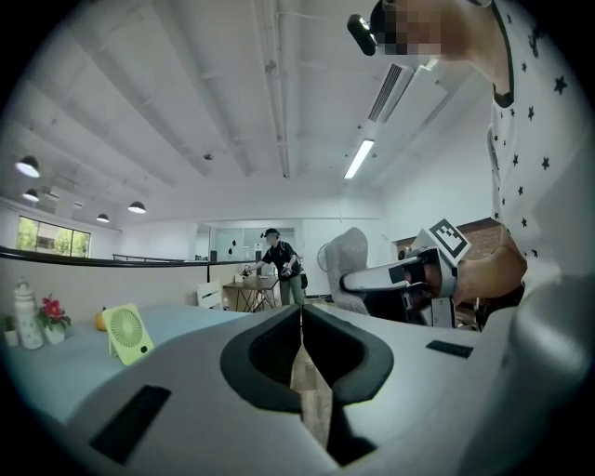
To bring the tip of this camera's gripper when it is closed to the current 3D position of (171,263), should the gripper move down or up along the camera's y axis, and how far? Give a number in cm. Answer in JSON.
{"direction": "down", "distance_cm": 15.8}

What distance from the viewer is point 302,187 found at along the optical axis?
4065mm

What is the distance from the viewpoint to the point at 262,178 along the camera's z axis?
162.70 inches

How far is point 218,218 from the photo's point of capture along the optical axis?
158.85 inches

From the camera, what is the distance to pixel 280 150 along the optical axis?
2851mm

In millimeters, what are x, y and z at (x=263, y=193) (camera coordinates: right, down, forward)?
(-1050, -1249, 4084)

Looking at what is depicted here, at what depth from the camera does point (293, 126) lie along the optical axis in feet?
7.34

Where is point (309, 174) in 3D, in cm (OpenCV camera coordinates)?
(32.3, -181.0, 397.1)

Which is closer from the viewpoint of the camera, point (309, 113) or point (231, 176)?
point (309, 113)

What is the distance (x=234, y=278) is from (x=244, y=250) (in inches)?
154.28

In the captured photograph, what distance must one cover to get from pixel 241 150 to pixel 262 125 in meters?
0.98

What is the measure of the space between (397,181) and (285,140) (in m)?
3.11

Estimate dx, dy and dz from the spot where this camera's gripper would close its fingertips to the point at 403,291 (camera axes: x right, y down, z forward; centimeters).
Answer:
(12.7, 2.0, 3.9)

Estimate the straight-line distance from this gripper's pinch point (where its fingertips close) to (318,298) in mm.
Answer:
3936

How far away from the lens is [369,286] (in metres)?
0.15

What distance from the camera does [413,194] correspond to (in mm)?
2782

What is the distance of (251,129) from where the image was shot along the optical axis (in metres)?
2.45

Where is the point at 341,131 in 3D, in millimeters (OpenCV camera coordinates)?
(872, -2085, 2378)

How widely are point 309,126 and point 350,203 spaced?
2.40 m

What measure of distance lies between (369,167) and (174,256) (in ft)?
21.50

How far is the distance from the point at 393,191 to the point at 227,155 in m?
4.69

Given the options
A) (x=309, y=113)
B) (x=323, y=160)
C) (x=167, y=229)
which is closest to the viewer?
(x=309, y=113)

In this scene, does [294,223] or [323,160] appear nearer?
[323,160]

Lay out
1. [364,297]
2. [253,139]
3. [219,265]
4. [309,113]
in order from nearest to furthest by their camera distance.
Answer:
[364,297], [219,265], [309,113], [253,139]

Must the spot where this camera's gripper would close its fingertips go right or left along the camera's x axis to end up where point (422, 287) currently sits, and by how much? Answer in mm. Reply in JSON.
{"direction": "right", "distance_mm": 149}

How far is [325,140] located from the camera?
8.770 ft

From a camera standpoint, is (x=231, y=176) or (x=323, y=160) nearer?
(x=323, y=160)
